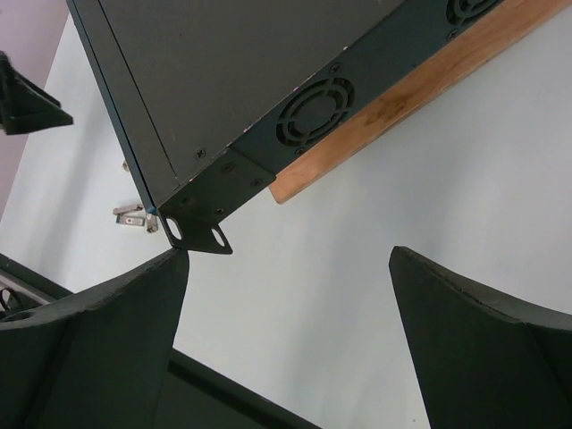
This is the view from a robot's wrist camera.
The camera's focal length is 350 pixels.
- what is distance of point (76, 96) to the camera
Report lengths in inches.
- It's about 28.3 inches away.
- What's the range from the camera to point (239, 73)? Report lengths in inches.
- I'd say 5.3 inches.
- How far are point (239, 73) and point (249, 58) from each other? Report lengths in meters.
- Around 0.007 meters.
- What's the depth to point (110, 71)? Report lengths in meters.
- The depth is 0.169 meters.
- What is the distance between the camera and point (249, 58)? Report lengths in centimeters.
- Its depth is about 13.4 centimeters.
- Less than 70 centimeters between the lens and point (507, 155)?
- yes
